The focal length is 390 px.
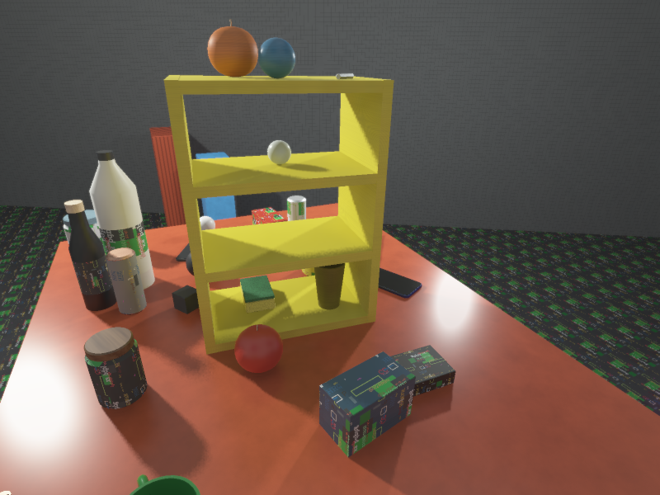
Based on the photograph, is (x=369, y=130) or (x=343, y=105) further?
(x=343, y=105)

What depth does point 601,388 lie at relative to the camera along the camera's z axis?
25.47 inches

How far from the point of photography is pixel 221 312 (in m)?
0.798

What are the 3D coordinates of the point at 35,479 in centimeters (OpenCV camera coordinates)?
(-37.2, 29.4, 49.4)

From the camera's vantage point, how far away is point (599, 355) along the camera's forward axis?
1.995 m

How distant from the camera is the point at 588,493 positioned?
0.487 m

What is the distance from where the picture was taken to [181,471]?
50.6 cm

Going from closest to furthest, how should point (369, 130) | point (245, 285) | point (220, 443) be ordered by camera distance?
1. point (220, 443)
2. point (369, 130)
3. point (245, 285)

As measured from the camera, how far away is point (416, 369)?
25.30 inches

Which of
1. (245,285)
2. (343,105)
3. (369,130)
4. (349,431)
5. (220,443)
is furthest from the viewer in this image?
(245,285)

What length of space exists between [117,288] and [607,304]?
2.710 metres

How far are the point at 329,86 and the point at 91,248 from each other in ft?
1.858

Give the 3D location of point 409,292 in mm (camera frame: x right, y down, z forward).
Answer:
(182, 103, 895)

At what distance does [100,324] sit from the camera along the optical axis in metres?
0.784

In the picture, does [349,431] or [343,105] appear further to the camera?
[343,105]

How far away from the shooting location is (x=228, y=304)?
2.699ft

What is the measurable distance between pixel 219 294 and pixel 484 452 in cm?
58.6

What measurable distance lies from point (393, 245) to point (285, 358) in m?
0.557

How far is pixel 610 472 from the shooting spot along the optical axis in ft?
1.683

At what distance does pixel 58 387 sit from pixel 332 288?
0.492 meters

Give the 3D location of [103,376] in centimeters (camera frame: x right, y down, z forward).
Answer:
(-32.5, 18.5, 56.1)

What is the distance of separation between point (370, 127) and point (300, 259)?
0.259 meters
